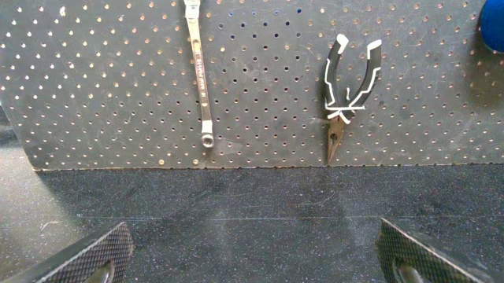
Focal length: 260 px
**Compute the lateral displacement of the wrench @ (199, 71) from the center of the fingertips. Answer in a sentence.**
The left/right gap between the gripper fingers and the wrench @ (199, 71) measures 7.2cm left.

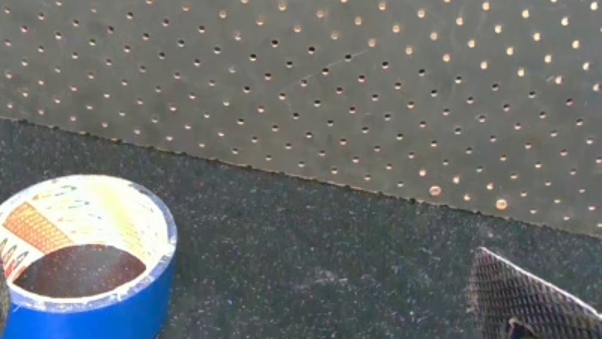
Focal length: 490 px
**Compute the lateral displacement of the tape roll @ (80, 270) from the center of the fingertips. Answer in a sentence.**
The left/right gap between the gripper fingers and the tape roll @ (80, 270) measures 9.2cm left.

